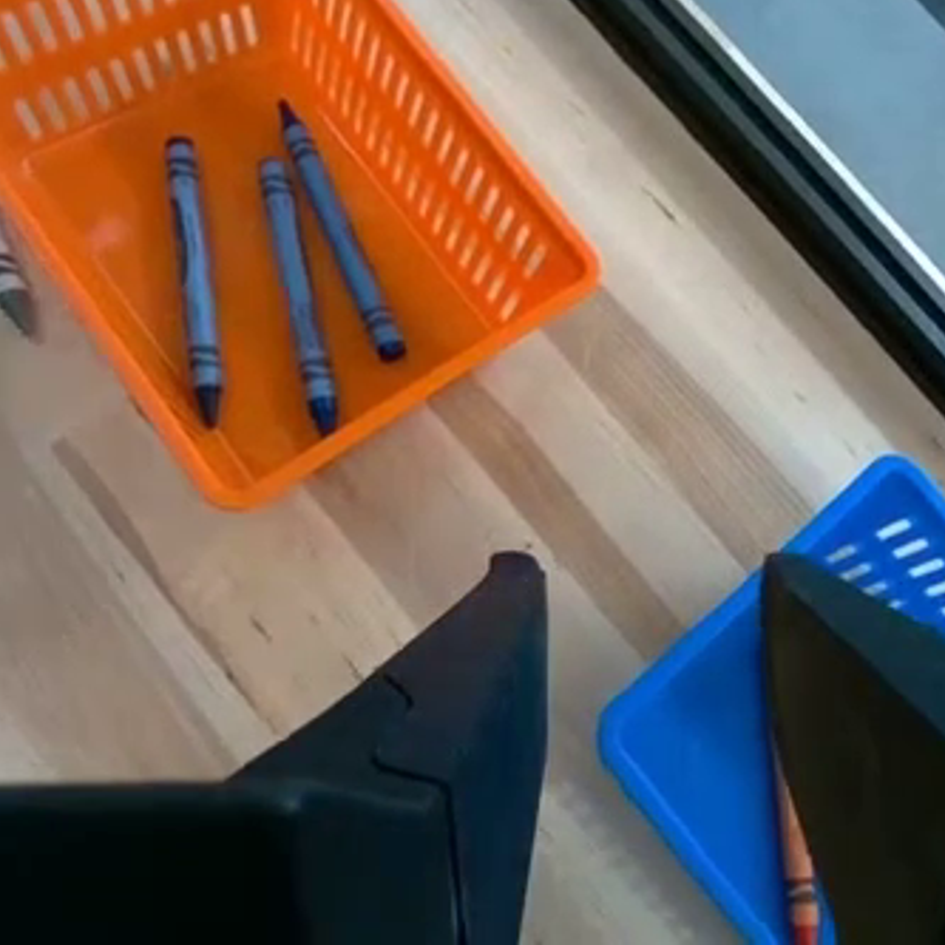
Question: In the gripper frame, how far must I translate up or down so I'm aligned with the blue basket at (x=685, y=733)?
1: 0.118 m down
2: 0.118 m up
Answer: 1: 0.118 m down

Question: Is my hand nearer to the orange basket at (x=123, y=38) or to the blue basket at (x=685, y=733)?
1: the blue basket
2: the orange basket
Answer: 1: the blue basket

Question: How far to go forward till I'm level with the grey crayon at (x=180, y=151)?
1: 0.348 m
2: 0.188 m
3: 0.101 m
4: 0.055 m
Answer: 2: 0.188 m

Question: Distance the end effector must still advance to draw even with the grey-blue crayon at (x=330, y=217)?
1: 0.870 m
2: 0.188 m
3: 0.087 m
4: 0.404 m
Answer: 2: 0.188 m

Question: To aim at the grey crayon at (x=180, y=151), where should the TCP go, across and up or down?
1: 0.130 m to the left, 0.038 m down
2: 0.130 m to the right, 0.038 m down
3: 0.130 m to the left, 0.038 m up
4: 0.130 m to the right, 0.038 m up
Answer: 3: 0.130 m to the left, 0.038 m up

